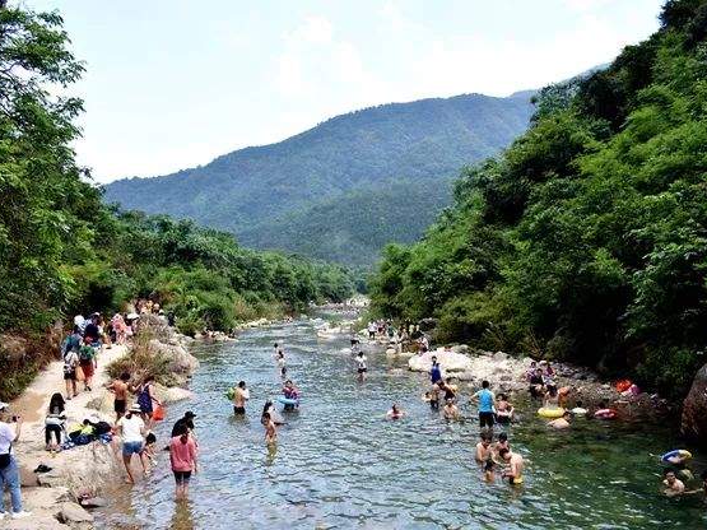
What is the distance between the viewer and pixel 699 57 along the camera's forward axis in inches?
1410

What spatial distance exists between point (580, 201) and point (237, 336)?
41.0 meters

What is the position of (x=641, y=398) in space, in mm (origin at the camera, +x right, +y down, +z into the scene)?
(10748, 4970, 23033)

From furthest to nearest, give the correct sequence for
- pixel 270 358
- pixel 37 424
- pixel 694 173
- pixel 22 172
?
pixel 270 358, pixel 694 173, pixel 37 424, pixel 22 172

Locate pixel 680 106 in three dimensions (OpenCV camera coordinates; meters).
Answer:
(16.27, -7.88, 30.67)

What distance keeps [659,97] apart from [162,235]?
6021 cm

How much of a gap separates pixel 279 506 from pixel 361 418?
9217mm

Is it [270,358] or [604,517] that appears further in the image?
[270,358]

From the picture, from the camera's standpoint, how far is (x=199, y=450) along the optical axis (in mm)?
19360

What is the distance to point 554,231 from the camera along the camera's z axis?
2825 cm

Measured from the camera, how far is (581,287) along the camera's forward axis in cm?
2653

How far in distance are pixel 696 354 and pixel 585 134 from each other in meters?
28.2

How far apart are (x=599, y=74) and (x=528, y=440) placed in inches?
1529

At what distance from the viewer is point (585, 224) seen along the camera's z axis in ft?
88.0

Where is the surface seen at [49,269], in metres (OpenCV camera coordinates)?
(-6.64, 0.10, 13.41)

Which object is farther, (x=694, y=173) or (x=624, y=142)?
(x=624, y=142)

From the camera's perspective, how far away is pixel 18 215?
39.5ft

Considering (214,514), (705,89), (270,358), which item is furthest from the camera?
(270,358)

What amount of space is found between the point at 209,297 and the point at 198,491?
49.5 meters

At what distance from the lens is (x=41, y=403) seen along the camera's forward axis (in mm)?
21046

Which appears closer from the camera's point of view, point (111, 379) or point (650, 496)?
point (650, 496)

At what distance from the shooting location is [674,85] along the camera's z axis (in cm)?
3528

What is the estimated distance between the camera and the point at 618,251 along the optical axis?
81.1 ft
